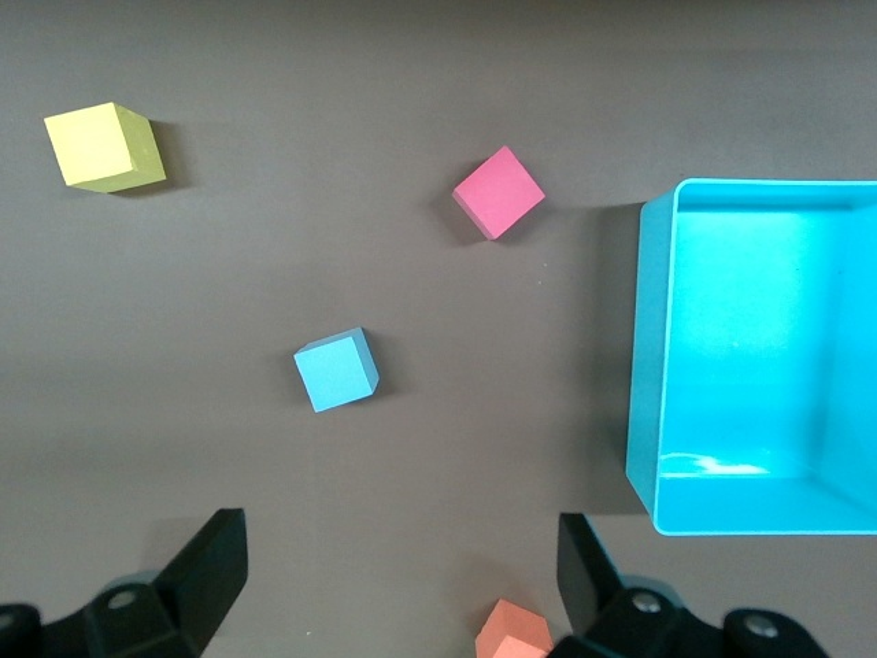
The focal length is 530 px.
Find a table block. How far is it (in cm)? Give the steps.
Location: (500, 191)
Opposite edges: (470, 217), (526, 170)
Apparent size = √((526 − 470)² + (217 − 170)²) = 73 px
Physical size ≈ 6.6 cm
Distance = focal length × physical size ÷ apparent size = 530 × 6.6 ÷ 73 = 47.9 cm
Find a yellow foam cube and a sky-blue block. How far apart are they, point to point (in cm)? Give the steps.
Yellow foam cube: at (104, 147), depth ≈ 46.8 cm
Sky-blue block: at (336, 363), depth ≈ 49.5 cm
Offset across the image ≈ 28.1 cm
Depth offset = 49.5 − 46.8 = 2.7 cm
Straight-line distance = √(offset across the image² + depth offset²) = √(28.1² + 2.7²) = 28.2 cm
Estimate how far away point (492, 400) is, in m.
0.57
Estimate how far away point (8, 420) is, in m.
0.56
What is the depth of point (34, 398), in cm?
55.8
